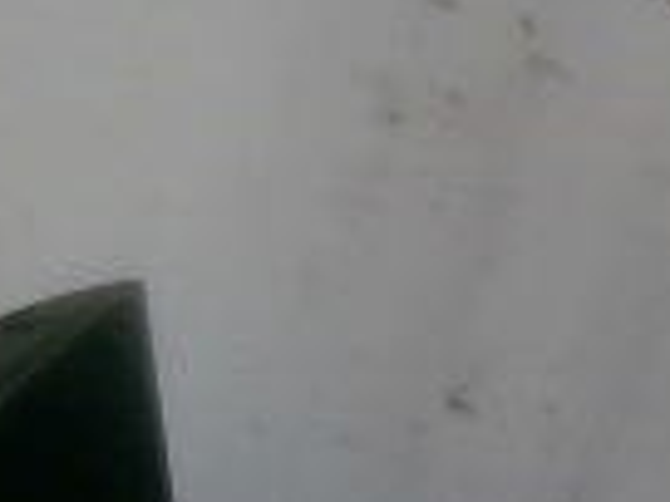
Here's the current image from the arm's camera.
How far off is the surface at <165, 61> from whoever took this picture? Approximately 11.9 inches.
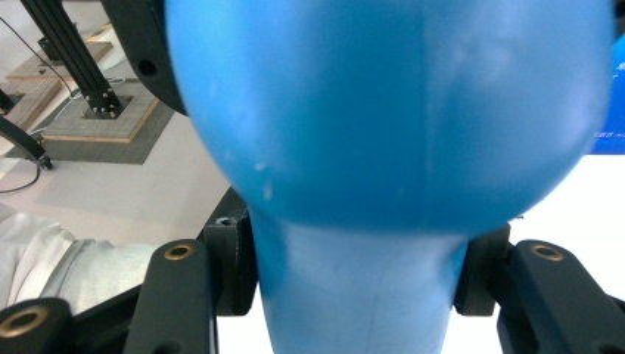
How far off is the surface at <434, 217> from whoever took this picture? Approximately 1.9 inches.
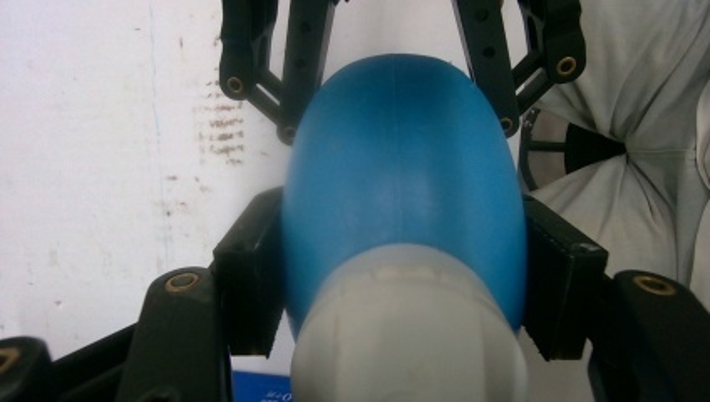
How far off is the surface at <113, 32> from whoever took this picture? Approximately 11.9 inches.
